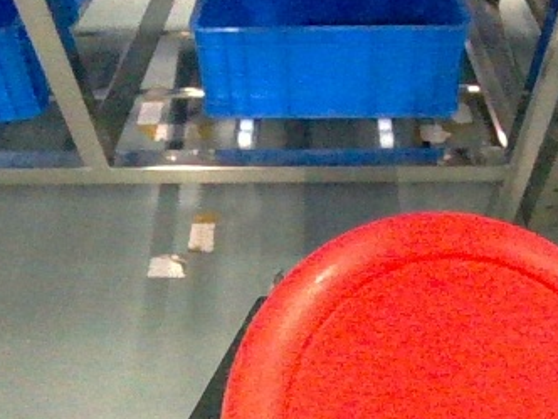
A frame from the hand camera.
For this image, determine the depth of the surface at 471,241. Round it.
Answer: about 6 cm
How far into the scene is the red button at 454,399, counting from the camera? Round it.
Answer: about 6 cm
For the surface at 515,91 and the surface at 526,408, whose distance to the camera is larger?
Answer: the surface at 515,91
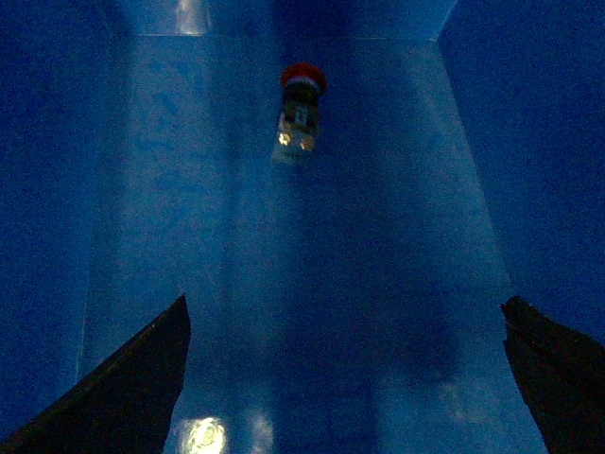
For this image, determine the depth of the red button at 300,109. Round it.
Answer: about 30 cm
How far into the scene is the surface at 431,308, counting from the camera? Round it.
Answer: about 29 cm
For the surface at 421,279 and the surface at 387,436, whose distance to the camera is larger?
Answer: the surface at 421,279
